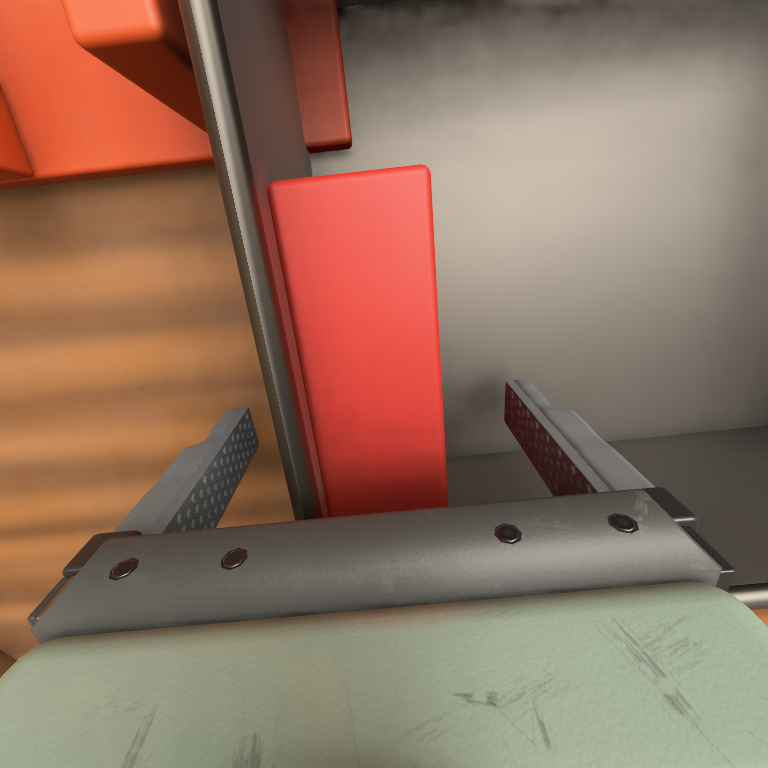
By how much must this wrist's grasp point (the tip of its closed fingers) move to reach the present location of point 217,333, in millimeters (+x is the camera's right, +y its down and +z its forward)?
(-75, -37, 7)

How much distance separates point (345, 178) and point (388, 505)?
0.08 m

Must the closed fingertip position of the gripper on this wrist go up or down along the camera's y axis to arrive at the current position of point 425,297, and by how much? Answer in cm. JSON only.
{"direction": "up", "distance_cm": 3.3}

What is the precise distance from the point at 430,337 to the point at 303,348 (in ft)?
0.10

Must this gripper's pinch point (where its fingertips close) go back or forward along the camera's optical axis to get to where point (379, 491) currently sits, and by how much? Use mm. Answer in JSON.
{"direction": "back", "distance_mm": 61}

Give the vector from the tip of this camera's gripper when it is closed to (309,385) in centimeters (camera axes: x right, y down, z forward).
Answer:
(-1.6, -1.3, -7.2)

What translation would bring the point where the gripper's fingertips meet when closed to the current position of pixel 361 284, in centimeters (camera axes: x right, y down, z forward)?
(-0.3, -3.6, -8.0)

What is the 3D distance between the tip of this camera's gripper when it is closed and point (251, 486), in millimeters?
89

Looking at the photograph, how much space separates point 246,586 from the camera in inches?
2.45

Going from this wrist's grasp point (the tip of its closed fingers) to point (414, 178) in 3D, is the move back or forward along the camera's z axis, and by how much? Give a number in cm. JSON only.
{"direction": "back", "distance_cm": 8.7}

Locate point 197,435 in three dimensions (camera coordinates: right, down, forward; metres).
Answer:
(-0.095, 0.026, 0.188)

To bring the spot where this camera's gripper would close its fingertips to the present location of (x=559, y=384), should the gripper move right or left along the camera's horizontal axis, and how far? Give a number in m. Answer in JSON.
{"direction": "right", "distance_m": 0.088}

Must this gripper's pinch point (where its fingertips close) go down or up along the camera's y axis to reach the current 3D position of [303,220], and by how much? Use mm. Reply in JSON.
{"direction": "up", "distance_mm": 48}

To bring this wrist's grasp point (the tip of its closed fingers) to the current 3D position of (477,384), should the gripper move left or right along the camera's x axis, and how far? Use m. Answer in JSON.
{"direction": "right", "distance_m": 0.048}

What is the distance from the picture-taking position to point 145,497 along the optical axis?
108mm

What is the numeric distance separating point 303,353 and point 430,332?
0.03 m

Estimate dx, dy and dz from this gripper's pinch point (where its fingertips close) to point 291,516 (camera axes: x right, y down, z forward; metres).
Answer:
(-0.050, 0.061, 0.043)

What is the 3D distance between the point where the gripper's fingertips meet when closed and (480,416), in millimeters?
55

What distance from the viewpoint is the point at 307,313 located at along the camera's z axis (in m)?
0.09

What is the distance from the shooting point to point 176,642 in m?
0.05
